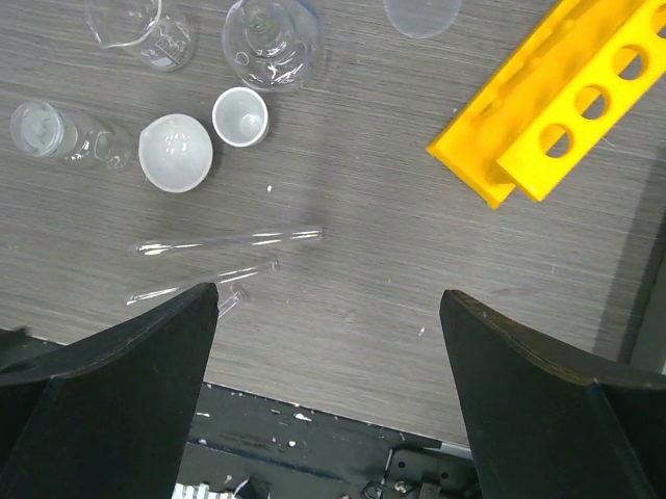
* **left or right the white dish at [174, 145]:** left
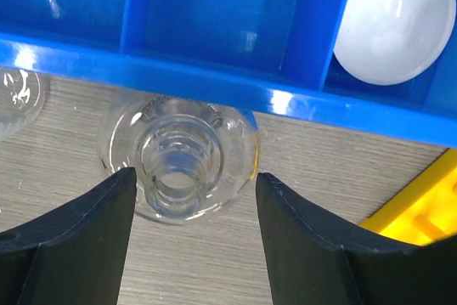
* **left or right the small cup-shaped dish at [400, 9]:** right
